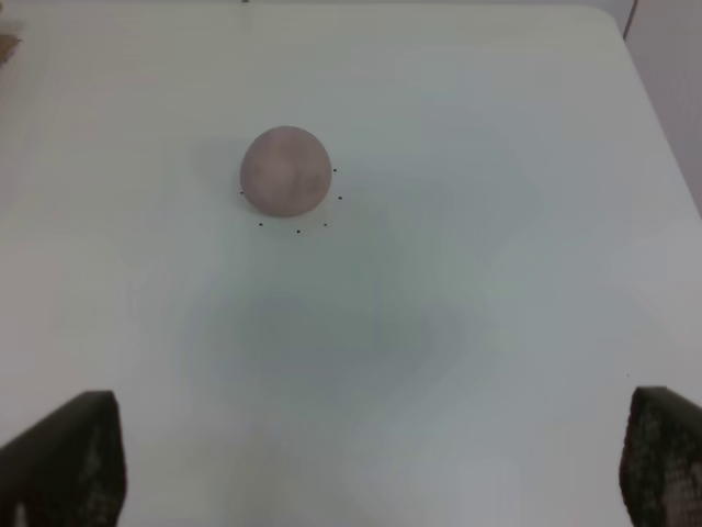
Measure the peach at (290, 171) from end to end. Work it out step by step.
Actual span ≈ 6.5 cm
Edge pixels: (240, 171), (331, 171)
Span in pixels = 331 - 240 = 91 px
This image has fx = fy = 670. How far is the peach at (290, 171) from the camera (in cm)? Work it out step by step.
Depth = focal length · actual span / span in pixels = 670 · 6.5 / 91 = 47.9 cm
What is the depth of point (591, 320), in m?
0.445
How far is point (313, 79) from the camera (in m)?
0.604
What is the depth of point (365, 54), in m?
0.633
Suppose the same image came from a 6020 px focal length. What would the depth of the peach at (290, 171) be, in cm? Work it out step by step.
Depth = focal length · actual span / span in pixels = 6020 · 6.5 / 91 = 430.0 cm
